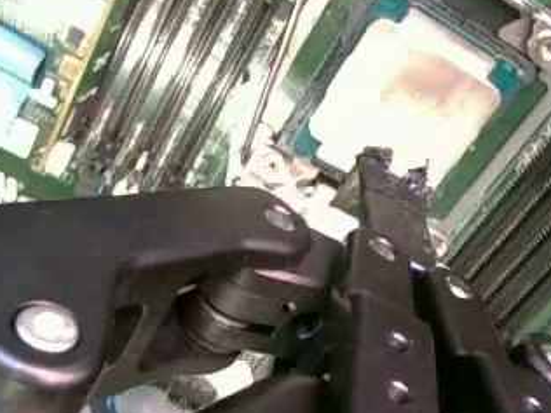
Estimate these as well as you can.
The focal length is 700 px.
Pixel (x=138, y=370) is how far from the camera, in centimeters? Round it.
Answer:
10 cm
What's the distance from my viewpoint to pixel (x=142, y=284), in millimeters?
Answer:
91 mm
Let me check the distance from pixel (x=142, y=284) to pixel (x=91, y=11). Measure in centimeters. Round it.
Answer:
12 cm
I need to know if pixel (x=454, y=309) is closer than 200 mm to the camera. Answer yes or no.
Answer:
yes
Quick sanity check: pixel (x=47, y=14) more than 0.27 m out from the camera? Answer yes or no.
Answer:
no
